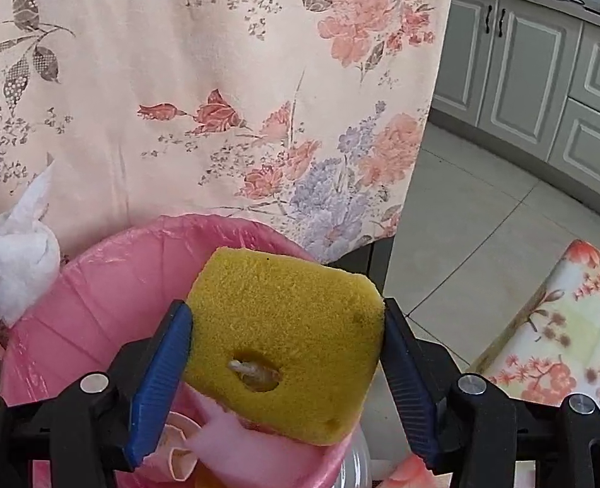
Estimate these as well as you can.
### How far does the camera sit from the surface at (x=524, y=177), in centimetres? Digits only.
152.5

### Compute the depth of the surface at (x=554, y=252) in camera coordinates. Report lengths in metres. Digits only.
1.203

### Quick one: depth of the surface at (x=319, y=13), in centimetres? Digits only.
34.7

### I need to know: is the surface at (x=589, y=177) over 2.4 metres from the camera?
no

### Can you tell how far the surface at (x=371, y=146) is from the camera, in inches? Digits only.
20.5

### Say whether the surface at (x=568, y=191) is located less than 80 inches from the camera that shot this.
yes

